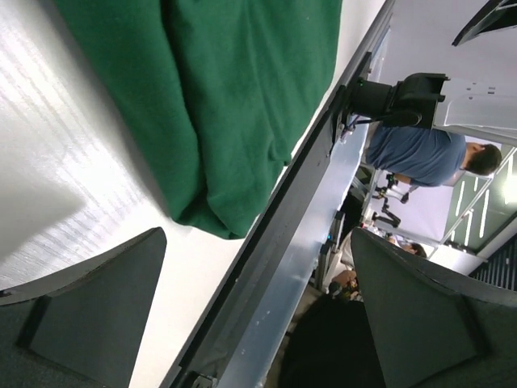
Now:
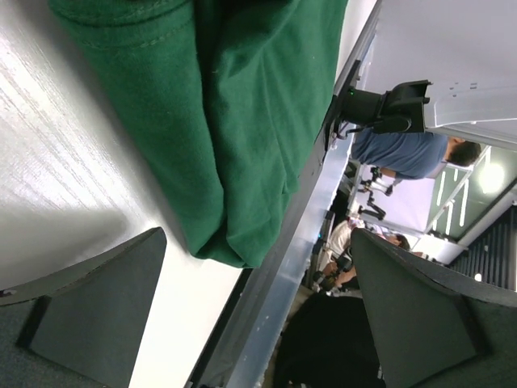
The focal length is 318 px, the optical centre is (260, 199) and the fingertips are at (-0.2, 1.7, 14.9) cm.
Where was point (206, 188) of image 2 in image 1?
[173, 127]
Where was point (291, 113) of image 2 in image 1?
[282, 76]
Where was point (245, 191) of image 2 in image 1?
[220, 139]
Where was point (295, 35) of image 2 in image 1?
out of view
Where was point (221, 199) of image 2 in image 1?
[195, 147]
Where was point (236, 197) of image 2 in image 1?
[210, 145]
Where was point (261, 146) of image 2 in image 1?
[240, 93]
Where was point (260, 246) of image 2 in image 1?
[245, 212]
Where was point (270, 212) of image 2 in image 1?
[254, 173]
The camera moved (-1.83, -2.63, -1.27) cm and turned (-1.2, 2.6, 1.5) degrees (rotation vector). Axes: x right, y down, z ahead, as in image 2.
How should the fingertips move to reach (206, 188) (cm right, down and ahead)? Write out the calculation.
Same point in image 1: (173, 127)
Lens distortion: small
Without the rotation = (173, 127) rotated by (1.2, -2.6, -1.5) degrees = (155, 121)
Parallax in y = 121 - 188 = -67 px
Pixels from centre = 121 - 199 = -78 px
Depth = (focal length * move down - pixels from centre * move ahead) / parallax = (318 * (-2.63) - (-78) * (-1.27)) / (-67) = (-836.34 - 99.06) / (-67) = -935.4 / (-67) = 14.0 cm
Right of the camera = (x - centre x) * depth / focal length = (206 - 260) * 14.0 / 318 = -2.4 cm
Down from the camera = (y - centre y) * depth / focal length = (188 - 199) * 14.0 / 318 = -0.5 cm
Offset = (right, down, depth) - fingertips = (-2.4, -0.5, 14.0) - (-0.2, 1.7, 14.9) = (-2.2, -2.2, -0.9) cm
If I closed now, would that point be between the fingertips? no
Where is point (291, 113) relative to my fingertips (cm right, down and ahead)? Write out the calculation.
Same point in image 1: (282, 76)
Lens distortion: small
Without the rotation = (282, 76) rotated by (1.2, -2.6, -1.5) degrees = (264, 68)
Parallax in y = 68 - 113 = -45 px
Pixels from centre = 68 - 199 = -131 px
Depth = (focal length * move down - pixels from centre * move ahead) / parallax = (318 * (-2.63) - (-131) * (-1.27)) / (-45) = (-836.34 - 166.37) / (-45) = -1002.71 / (-45) = 22.3 cm
Right of the camera = (x - centre x) * depth / focal length = (291 - 260) * 22.3 / 318 = 2.2 cm
Down from the camera = (y - centre y) * depth / focal length = (113 - 199) * 22.3 / 318 = -6.0 cm
Offset = (right, down, depth) - fingertips = (2.2, -6.0, 22.3) - (-0.2, 1.7, 14.9) = (2.4, -7.7, 7.4) cm
If I closed now, would that point be between the fingertips? no
